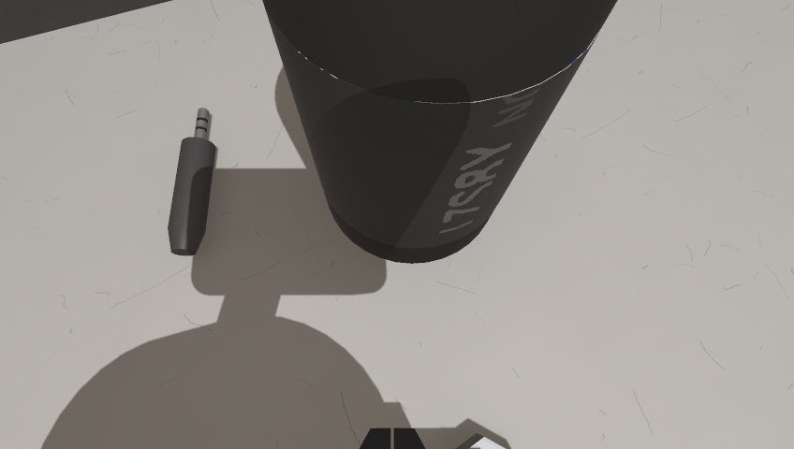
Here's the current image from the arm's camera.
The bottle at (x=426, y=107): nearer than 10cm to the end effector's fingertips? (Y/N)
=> Y
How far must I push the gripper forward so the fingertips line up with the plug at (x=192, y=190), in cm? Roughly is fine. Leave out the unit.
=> 3
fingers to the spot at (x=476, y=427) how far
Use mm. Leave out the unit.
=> 25
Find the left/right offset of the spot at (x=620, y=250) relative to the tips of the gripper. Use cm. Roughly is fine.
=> 7 to the right
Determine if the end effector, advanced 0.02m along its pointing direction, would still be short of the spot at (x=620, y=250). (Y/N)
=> Y
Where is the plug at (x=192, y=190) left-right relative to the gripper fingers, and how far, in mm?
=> 60 to the left
